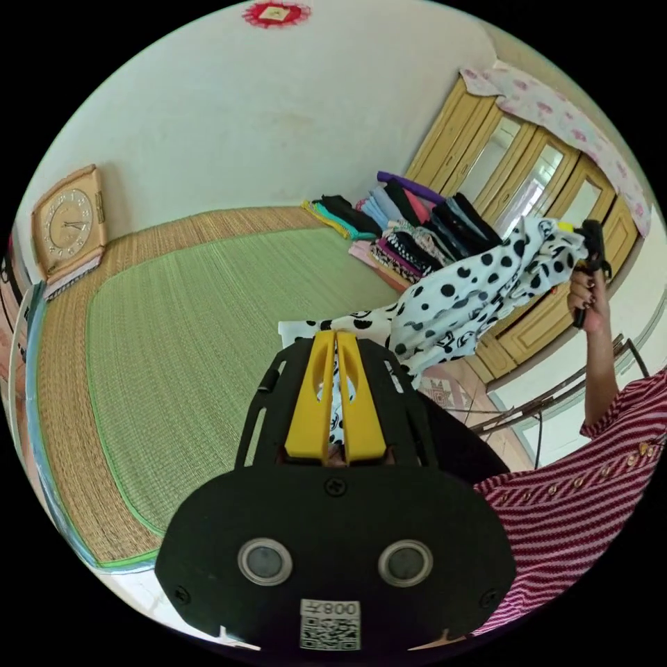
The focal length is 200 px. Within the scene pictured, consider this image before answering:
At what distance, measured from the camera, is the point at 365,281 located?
81.6 centimetres

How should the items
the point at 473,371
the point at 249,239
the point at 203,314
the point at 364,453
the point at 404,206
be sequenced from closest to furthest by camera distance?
the point at 364,453
the point at 203,314
the point at 249,239
the point at 404,206
the point at 473,371

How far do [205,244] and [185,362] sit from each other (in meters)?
0.489

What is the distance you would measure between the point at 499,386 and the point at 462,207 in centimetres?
170.1

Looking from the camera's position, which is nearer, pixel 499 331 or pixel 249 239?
pixel 249 239

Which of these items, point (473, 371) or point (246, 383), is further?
point (473, 371)

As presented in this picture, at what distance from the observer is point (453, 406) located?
142.1 cm

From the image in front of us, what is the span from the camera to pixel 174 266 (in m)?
0.481

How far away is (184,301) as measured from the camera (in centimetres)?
44.0

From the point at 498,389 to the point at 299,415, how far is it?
228.9 centimetres

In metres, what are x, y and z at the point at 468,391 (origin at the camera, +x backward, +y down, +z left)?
(-1.621, 0.509, -1.272)

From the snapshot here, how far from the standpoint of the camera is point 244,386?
1.289ft

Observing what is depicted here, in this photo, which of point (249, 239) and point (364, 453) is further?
point (249, 239)

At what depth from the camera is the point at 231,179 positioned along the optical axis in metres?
0.648

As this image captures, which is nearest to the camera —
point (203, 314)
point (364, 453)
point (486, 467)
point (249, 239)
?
point (364, 453)

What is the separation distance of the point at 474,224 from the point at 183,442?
1.485m

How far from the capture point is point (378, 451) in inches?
2.43

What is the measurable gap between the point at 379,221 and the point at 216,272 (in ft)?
3.513

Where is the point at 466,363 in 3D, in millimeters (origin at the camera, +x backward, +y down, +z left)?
(-1852, 266, -1395)

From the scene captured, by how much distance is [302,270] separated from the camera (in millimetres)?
698

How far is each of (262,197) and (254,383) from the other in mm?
990

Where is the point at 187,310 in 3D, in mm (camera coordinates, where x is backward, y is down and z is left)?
(-431, -77, 402)

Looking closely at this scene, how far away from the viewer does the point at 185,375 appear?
13.70 inches
